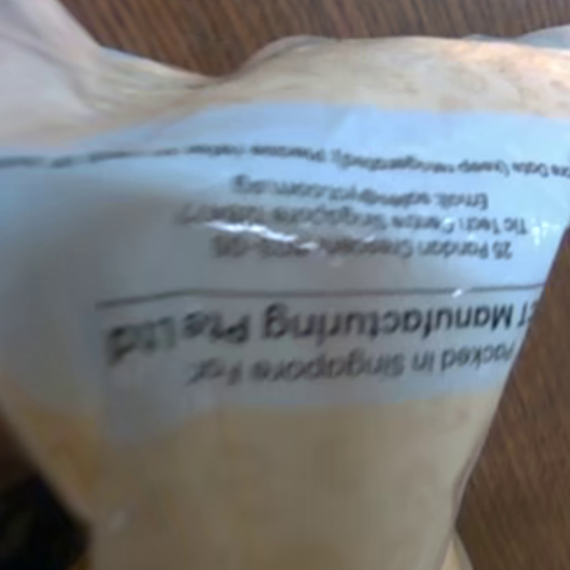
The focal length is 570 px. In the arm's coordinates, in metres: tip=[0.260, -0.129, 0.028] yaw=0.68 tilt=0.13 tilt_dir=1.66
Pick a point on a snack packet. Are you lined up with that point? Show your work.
Snack packet: pixel (222, 264)
Spot straight below the gripper: (359, 386)
Error right in the picture ~ -0.015 m
Error up in the picture ~ 0.050 m
Picture right, in the arm's axes = (cos(yaw), sin(yaw)) = (cos(0.68), sin(0.68)) = (0.778, 0.629)
Picture up, in the arm's axes = (-sin(yaw), cos(yaw)) = (-0.629, 0.778)
Move = error right * picture right + error up * picture up = -0.015 * (0.778, 0.629) + 0.050 * (-0.629, 0.778) = (-0.043, 0.029) m
Target = tip + move = (0.260, -0.129) + (-0.043, 0.029) = (0.217, -0.100) m
Length of the move = sqrt((-0.043)**2 + 0.029**2) = 0.052 m
Lined up (within 0.02 m)? 0.052 >= 0.02, so no
